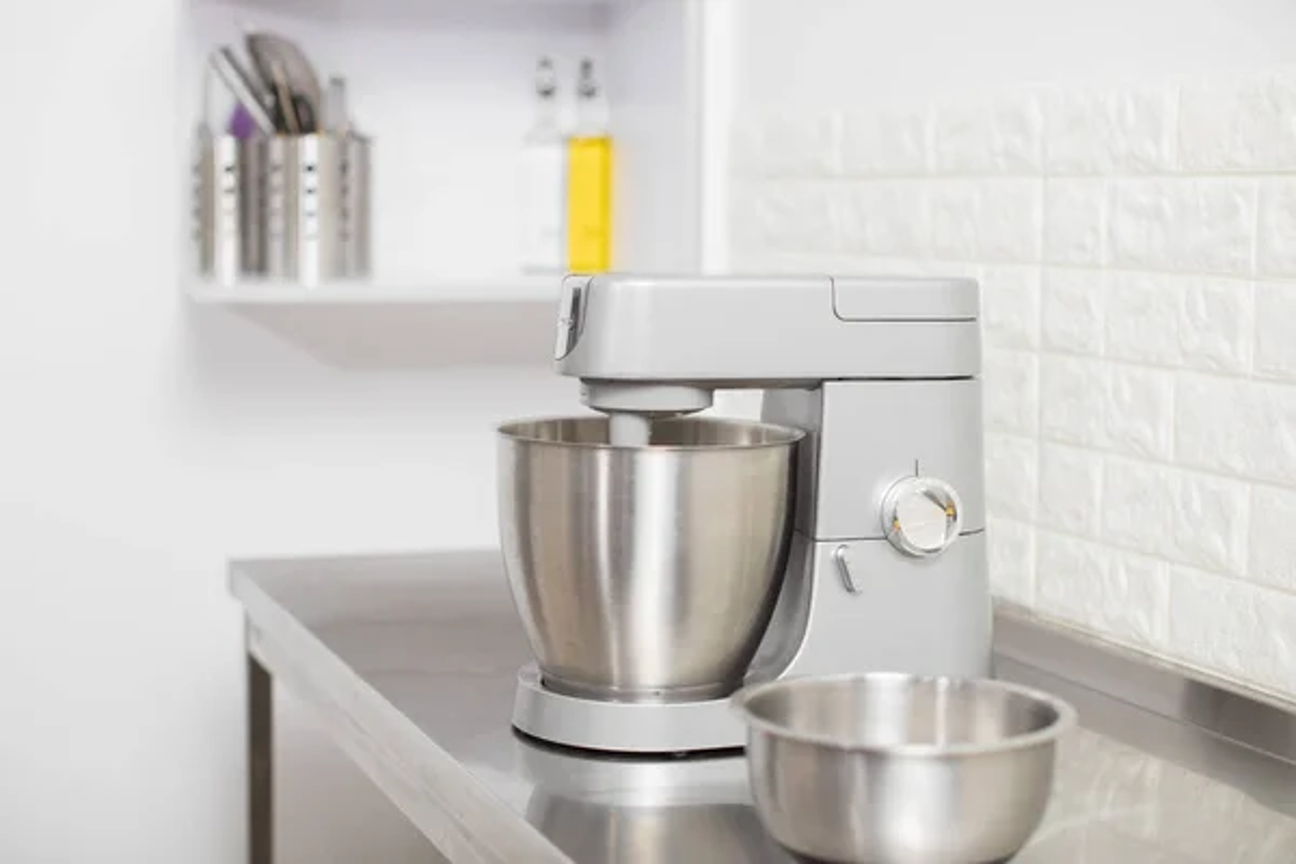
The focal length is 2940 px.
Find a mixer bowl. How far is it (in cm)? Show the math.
Pixel: (644, 551)
Edges: (510, 584), (791, 515)
Size in pixels = √((791 - 510)² + (584 - 515)²) = 289 px
Real size ≈ 21.3 cm
Distance = focal length × real size / size in pixels = 2940 × 21.3 / 289 = 216.7 cm
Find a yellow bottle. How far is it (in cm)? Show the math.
Pixel: (590, 180)
Edges: (588, 61), (588, 271)
Size in pixels = 271 - 61 = 210 px
Real size ≈ 23.9 cm
Distance = focal length × real size / size in pixels = 2940 × 23.9 / 210 = 334.6 cm
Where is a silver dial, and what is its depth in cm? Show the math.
Pixel: (921, 517)
Edges: (882, 510), (962, 521)
Size in pixels = √((962 - 882)² + (521 - 510)²) = 81 px
Real size ≈ 6.1 cm
Distance = focal length × real size / size in pixels = 2940 × 6.1 / 81 = 221.4 cm
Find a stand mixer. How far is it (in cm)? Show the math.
Pixel: (746, 500)
Edges: (513, 720), (979, 331)
Size in pixels = √((979 - 513)² + (720 - 331)²) = 607 px
Real size ≈ 45.3 cm
Distance = focal length × real size / size in pixels = 2940 × 45.3 / 607 = 219.4 cm
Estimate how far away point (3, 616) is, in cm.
315.4
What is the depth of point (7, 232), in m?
3.12
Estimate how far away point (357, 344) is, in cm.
331.6
